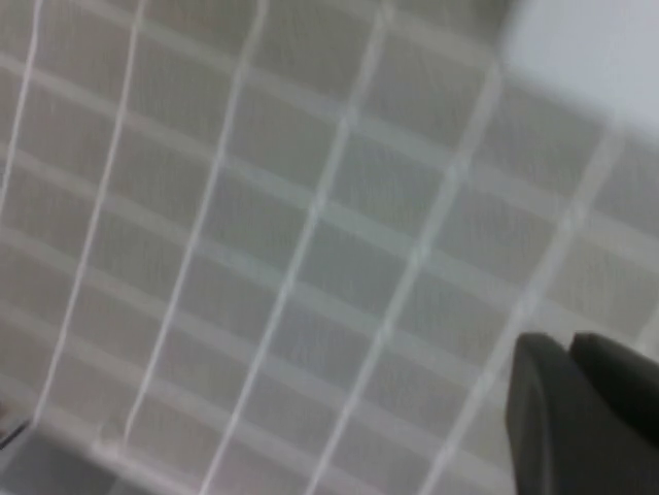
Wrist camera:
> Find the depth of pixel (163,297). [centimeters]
Approx. 30.7 cm.
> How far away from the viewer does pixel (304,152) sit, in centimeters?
Approx. 26.9 cm.
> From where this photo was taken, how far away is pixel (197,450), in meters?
Approx. 0.330 m.
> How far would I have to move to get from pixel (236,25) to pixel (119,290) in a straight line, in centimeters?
Approx. 14.0 cm.
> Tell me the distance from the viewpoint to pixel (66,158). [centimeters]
Approx. 29.6 cm.
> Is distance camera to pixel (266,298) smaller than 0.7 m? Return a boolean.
True
